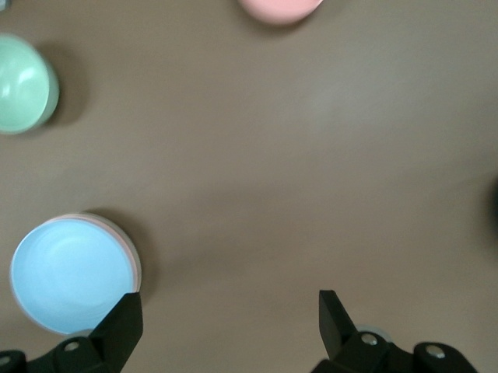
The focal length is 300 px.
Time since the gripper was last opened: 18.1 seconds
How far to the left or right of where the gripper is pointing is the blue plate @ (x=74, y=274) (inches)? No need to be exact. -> Left by 11 inches.
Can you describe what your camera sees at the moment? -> I see a plain brownish-grey surface with a light blue plate stacked on a pinkish one at the lower left, and a pale green bowl at the left edge. Part of a rounded pink object shows at the top, and something dark is cut off at the right edge. My two black gripper fingers reach in from the bottom.
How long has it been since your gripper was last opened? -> It has been 18.1 seconds since my gripper was last opened.
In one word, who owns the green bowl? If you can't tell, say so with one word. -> Unknown
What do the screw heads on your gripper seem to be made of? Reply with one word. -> Metal
